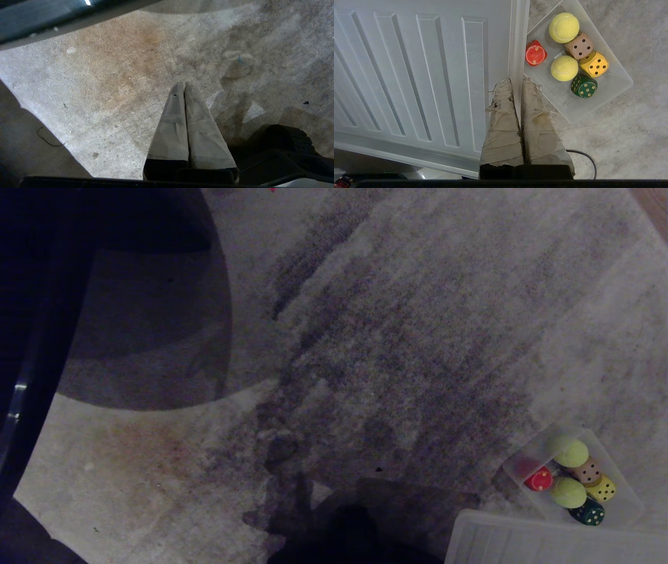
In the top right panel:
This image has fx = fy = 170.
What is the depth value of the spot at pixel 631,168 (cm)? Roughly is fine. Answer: 61
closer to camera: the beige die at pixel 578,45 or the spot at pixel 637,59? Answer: beige die at pixel 578,45
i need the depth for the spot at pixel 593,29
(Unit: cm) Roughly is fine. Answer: 35
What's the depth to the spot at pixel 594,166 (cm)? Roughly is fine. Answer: 61
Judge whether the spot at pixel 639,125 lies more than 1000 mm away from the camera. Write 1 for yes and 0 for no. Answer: 0
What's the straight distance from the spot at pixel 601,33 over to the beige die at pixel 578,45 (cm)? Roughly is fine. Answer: 9
